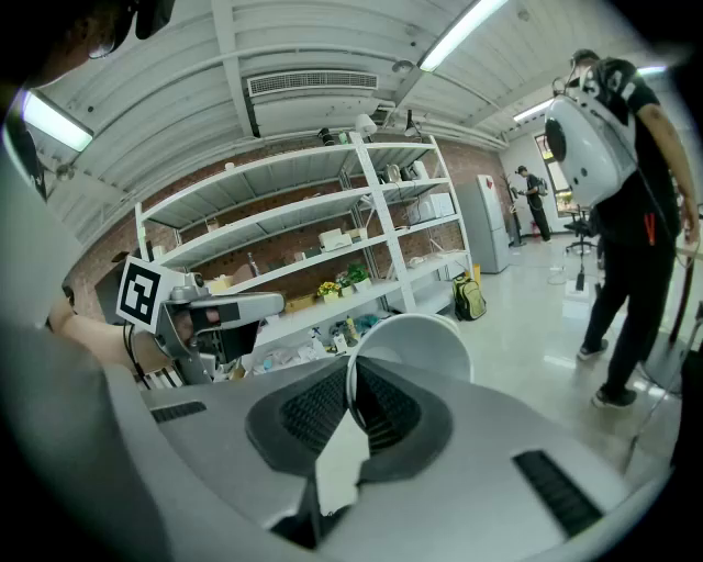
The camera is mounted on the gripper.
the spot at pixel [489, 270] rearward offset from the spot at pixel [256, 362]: 0.71 meters
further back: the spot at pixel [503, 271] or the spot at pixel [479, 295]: the spot at pixel [503, 271]
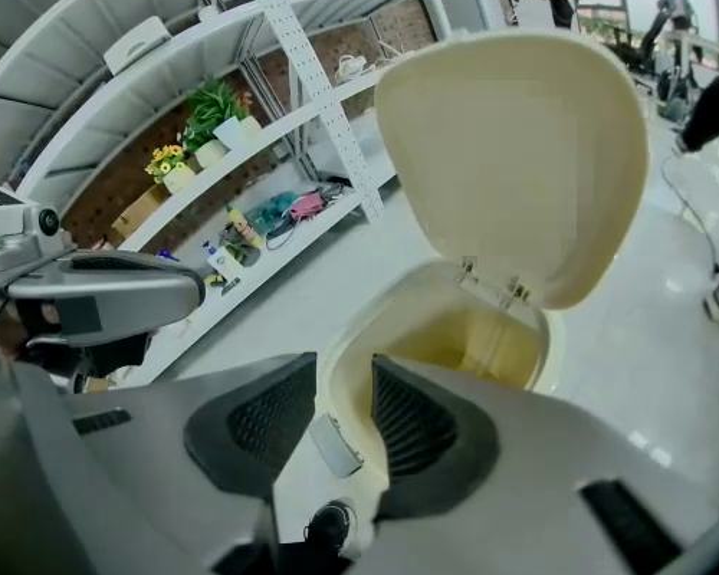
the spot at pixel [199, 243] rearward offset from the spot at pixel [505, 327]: 0.87 meters
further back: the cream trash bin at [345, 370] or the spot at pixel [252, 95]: the spot at pixel [252, 95]
